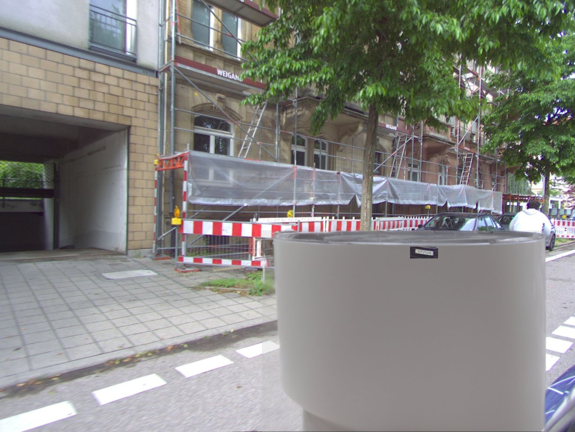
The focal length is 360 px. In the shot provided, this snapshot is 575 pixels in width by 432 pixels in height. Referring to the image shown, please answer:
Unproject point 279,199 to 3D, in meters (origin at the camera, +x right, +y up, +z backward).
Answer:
(-0.21, 0.40, -8.95)

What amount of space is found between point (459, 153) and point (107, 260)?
1639cm

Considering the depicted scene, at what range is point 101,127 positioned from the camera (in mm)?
8451

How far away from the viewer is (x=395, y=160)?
51.5 feet

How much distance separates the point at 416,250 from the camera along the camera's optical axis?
30.6 ft

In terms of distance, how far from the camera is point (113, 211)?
9.16 m

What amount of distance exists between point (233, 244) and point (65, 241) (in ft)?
26.9

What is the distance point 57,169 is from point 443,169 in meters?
19.2

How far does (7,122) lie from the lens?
34.1 feet

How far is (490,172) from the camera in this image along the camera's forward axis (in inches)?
933

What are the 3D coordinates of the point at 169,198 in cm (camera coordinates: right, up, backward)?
(-298, 41, -884)

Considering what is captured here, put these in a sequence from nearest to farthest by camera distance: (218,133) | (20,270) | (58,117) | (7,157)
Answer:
(20,270) < (58,117) < (218,133) < (7,157)

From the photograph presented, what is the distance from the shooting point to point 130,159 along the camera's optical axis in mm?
8190

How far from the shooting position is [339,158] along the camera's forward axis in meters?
13.3

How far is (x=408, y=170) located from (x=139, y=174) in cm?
1236

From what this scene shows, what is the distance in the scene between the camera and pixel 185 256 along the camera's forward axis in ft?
28.7

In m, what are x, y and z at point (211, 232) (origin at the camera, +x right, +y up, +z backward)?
(-1.54, -0.31, -7.16)

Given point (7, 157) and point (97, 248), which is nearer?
point (97, 248)

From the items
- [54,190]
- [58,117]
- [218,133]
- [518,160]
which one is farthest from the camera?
[518,160]

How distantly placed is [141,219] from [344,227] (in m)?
4.99

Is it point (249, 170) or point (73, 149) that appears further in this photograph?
point (73, 149)

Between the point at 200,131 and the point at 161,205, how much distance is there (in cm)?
232

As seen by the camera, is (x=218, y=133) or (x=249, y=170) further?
(x=218, y=133)
